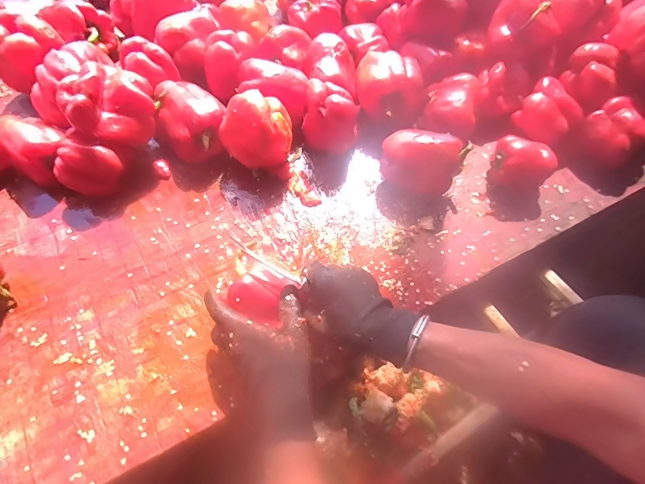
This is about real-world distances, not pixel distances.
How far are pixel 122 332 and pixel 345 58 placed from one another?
50.1 cm

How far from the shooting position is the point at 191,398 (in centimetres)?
41.8

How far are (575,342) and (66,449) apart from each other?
515 millimetres

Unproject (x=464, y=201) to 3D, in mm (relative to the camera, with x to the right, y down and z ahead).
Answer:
(206, -59, 538)

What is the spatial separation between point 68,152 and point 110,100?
0.085 metres

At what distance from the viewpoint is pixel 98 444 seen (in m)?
0.396

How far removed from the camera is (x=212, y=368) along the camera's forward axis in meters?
0.432

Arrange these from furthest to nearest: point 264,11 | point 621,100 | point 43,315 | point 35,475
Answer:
point 264,11
point 621,100
point 43,315
point 35,475

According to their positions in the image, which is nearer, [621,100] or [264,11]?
[621,100]

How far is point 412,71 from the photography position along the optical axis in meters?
0.541

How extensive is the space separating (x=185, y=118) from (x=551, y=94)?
51.8 centimetres

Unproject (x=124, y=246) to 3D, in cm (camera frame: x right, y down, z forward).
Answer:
(-26.6, 0.6, 49.8)

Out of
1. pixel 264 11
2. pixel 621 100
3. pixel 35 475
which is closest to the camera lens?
pixel 35 475

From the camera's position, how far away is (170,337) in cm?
44.6

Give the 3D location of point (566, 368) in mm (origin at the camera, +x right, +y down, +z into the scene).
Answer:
(198, 103, 301)

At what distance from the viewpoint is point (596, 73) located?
0.524 meters

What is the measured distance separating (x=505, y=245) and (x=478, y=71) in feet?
0.948

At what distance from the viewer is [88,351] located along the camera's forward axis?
436 millimetres

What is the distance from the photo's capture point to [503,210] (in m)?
0.528

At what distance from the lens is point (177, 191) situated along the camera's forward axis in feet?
1.763

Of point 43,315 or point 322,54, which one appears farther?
point 322,54

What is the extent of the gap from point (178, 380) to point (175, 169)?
0.979 ft

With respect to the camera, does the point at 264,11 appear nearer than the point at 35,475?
No
